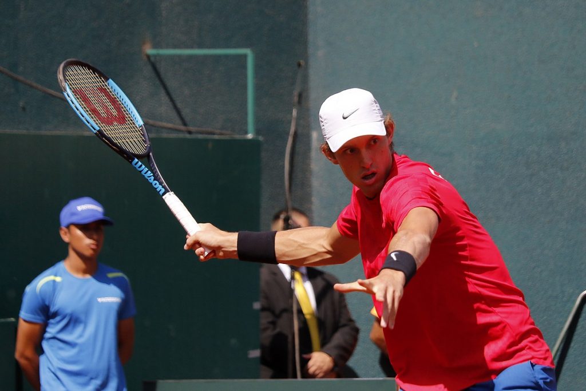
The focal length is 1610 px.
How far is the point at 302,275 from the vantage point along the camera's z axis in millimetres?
11555

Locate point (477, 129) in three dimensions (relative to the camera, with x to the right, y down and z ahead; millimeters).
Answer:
(1466, -523, 12805)

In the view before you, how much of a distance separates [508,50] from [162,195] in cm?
583

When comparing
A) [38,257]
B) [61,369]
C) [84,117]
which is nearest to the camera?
[84,117]

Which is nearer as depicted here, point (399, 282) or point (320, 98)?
point (399, 282)

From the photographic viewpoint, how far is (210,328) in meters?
12.1

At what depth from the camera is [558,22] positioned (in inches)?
505

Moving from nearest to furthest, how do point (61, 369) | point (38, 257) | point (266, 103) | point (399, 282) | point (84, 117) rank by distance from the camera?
point (399, 282)
point (84, 117)
point (61, 369)
point (38, 257)
point (266, 103)

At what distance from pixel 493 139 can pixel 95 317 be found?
14.0 ft

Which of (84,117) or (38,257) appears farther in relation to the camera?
(38,257)

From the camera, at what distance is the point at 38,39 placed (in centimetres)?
1281

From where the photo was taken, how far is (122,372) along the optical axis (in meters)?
9.95

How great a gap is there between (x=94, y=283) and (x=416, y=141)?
3777mm

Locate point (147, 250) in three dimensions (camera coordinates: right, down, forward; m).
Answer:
(-1.08, 0.41, 11.97)

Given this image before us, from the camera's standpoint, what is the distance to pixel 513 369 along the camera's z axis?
541 centimetres

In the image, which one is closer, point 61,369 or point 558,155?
point 61,369

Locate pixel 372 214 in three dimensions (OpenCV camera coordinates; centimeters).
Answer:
(29, 7, 588)

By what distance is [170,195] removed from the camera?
7527 mm

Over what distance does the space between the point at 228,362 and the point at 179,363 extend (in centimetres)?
37

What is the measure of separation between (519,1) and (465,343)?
308 inches

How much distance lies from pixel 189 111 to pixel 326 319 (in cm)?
279

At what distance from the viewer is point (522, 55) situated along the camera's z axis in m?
12.8

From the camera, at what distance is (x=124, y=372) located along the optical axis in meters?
11.3
